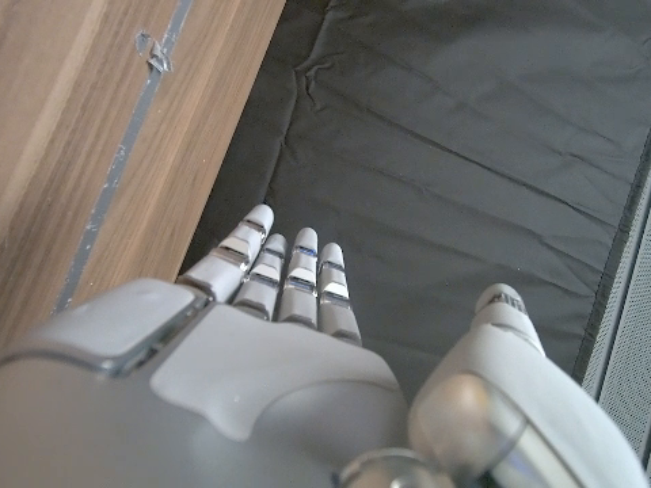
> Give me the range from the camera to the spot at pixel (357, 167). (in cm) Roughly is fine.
roughly 57 cm
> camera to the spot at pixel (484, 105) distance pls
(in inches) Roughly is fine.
roughly 24 in
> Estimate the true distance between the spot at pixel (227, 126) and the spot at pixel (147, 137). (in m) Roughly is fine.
roughly 0.21 m
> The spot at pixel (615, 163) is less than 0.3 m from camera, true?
no
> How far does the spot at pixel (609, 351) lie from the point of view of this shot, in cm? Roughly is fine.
roughly 118 cm
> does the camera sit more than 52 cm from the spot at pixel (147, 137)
no
